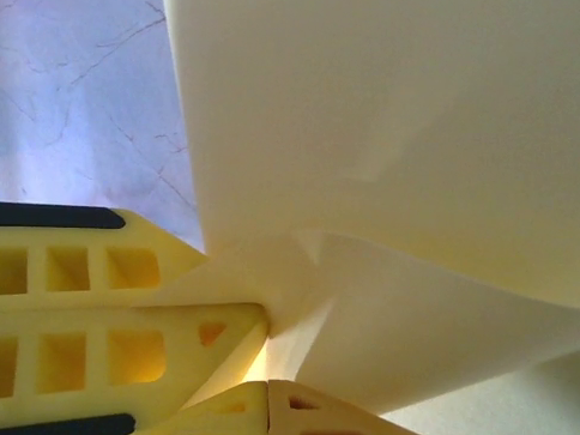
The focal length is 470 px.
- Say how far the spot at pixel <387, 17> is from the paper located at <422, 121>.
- approx. 15 mm
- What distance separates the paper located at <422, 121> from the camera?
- approx. 66 mm
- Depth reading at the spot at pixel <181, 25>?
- approx. 97 mm
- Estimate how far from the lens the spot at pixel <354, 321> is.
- approx. 83 mm
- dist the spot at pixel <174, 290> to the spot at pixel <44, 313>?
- approx. 23 mm
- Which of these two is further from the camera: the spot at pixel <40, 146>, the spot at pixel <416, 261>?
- the spot at pixel <40, 146>
